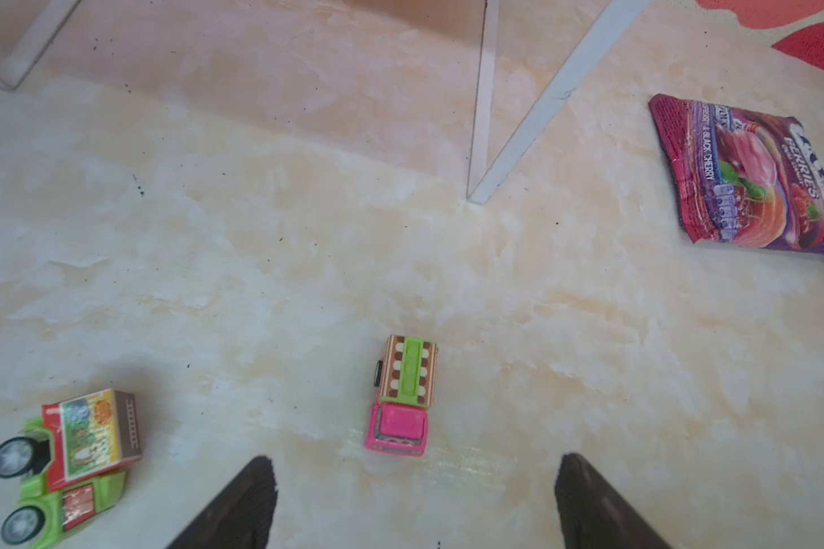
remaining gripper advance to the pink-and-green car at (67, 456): 3.8 centimetres
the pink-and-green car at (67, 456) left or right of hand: Left
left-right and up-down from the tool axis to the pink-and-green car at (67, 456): Left by 13.3 centimetres, then down by 4.2 centimetres
